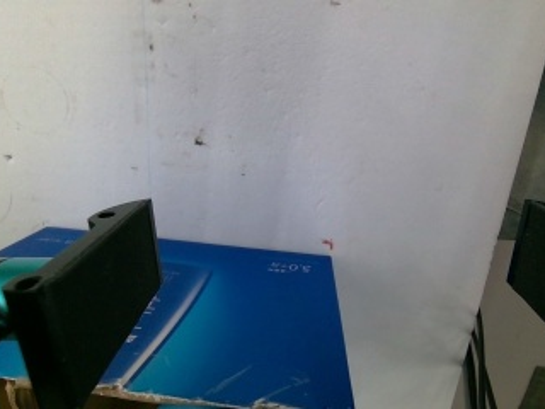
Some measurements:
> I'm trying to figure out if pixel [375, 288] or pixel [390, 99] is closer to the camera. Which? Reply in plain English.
The closer one is pixel [390, 99].
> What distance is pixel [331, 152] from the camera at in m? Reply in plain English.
Close to 0.291 m.
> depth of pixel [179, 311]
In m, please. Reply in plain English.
I'd estimate 0.225 m.
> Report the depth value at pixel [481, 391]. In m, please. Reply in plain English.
It's about 0.331 m away.
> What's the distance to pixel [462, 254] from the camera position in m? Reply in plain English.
0.309 m, roughly.
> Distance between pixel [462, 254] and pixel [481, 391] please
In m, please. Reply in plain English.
About 0.138 m, straight-line.
